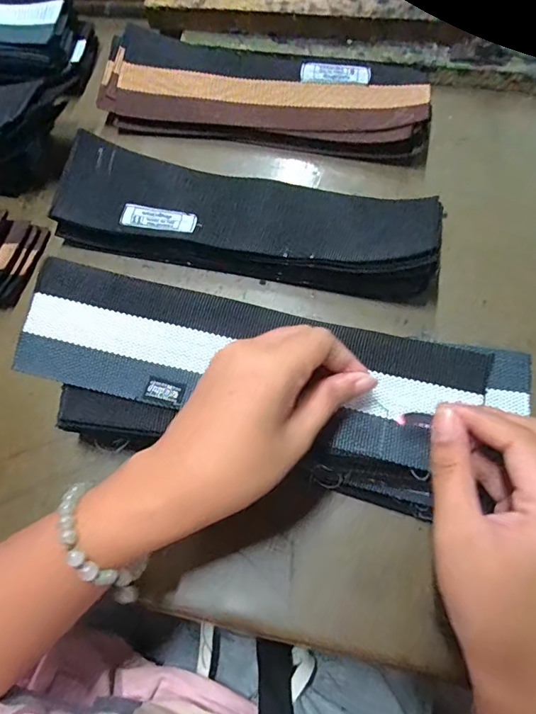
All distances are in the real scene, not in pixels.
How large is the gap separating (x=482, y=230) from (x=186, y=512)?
328mm

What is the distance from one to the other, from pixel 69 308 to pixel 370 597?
0.858ft

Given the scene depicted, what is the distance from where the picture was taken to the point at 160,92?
42.5 cm

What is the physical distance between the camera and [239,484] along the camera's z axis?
0.21m

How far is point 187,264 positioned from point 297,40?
25.9cm

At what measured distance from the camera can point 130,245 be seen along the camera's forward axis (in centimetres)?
36.8

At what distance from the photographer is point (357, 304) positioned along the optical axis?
13.95 inches

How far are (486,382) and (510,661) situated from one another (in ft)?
0.46

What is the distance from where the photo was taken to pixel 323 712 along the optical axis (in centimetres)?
35.2

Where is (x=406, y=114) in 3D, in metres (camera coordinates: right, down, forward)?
(0.118, -0.206, 0.387)

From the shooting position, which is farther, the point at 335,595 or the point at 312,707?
the point at 312,707

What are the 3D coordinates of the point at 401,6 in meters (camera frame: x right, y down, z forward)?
(0.123, -0.323, 0.420)

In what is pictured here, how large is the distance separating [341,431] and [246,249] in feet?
0.53

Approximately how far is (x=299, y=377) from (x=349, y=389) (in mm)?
42

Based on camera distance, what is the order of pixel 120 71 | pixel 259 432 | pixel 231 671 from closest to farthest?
pixel 259 432
pixel 231 671
pixel 120 71

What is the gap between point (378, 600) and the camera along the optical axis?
284mm

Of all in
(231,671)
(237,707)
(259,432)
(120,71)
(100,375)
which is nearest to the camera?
(259,432)

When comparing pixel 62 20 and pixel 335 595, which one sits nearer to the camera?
pixel 335 595

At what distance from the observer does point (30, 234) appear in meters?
0.38

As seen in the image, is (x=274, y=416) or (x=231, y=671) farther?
(x=231, y=671)

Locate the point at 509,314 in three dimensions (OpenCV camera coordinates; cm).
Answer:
(18.4, -3.2, 34.8)

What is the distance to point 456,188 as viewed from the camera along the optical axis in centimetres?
39.6

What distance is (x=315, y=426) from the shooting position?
233 mm
